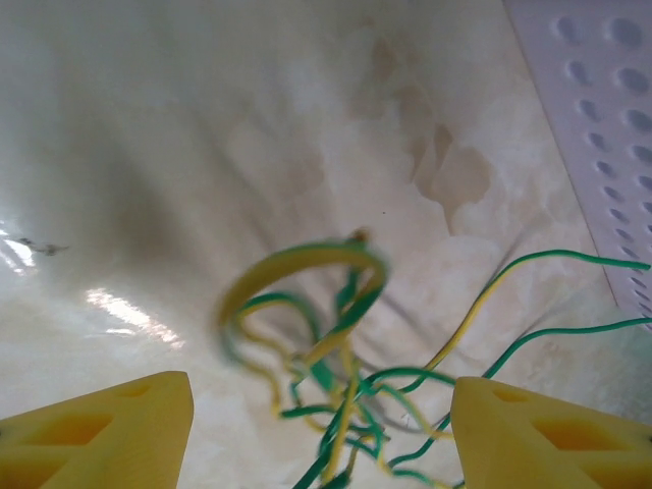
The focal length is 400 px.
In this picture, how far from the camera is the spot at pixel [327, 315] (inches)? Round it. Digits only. 6
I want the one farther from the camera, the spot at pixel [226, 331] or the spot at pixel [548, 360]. spot at pixel [548, 360]
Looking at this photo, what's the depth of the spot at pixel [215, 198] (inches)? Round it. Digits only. 4
